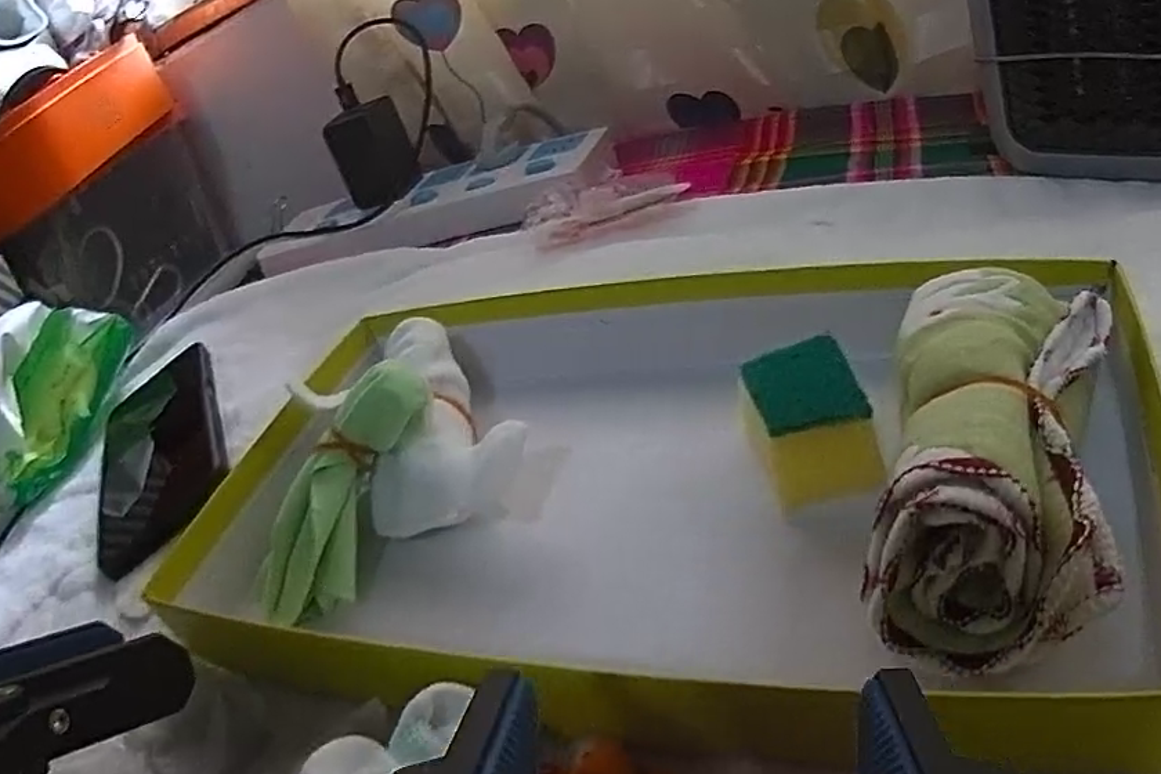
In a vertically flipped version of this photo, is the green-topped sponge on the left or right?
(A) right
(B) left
A
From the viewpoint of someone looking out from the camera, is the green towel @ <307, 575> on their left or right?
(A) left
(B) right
A
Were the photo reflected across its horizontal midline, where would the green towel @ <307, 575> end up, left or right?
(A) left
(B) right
A
